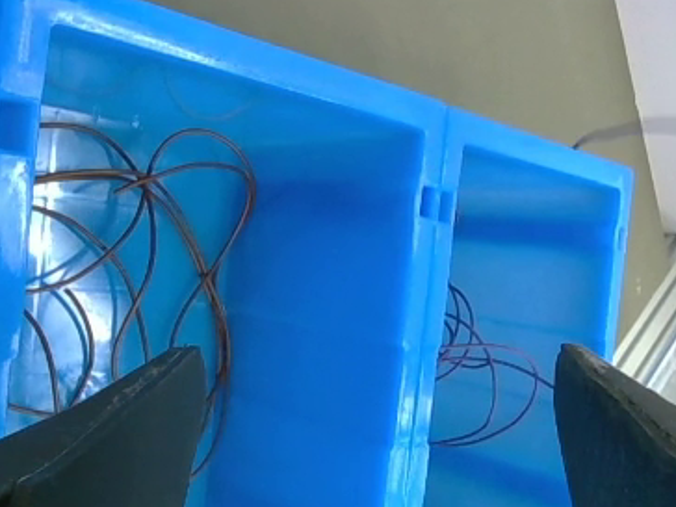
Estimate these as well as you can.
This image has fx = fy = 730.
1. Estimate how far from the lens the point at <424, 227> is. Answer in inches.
~10.1 inches
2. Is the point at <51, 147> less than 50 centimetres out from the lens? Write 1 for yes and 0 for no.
1
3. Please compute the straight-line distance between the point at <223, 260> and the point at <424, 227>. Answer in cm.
~10.9 centimetres
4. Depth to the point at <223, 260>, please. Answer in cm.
~32.8 centimetres
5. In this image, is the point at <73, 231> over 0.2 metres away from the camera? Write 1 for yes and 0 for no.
1
